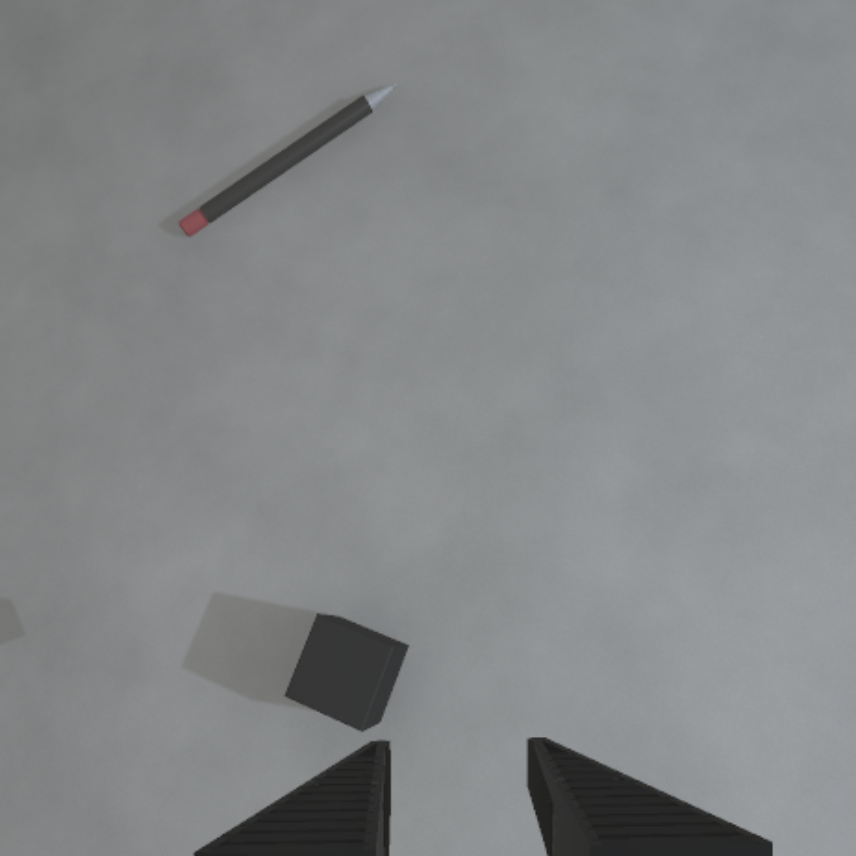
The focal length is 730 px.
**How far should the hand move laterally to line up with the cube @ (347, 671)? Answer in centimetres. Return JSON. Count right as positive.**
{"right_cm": -3.1}

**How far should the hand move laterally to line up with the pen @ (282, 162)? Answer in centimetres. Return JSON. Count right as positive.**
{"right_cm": -6.8}

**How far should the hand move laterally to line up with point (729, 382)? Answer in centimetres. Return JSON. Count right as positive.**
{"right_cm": 11.2}

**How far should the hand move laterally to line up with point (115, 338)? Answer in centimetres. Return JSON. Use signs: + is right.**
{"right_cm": -14.5}

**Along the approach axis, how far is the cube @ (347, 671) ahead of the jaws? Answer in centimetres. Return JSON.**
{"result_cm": 8.9}

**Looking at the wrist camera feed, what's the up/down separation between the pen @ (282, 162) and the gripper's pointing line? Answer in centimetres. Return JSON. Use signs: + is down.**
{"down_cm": -17.9}

